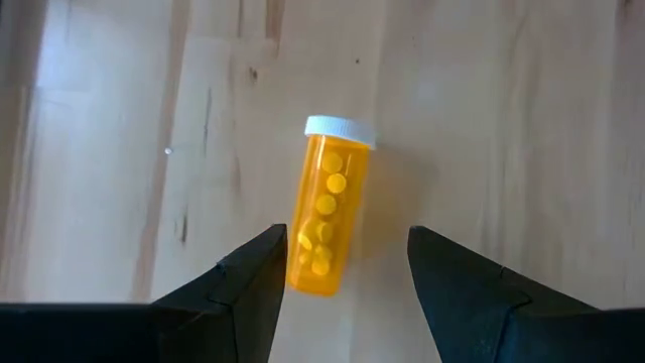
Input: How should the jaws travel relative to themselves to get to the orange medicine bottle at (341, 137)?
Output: Should be 0.2 in left, 1.2 in up and 0.7 in forward.
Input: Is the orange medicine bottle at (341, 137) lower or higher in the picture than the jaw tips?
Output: In the picture, the orange medicine bottle at (341, 137) appears higher than the jaw tips.
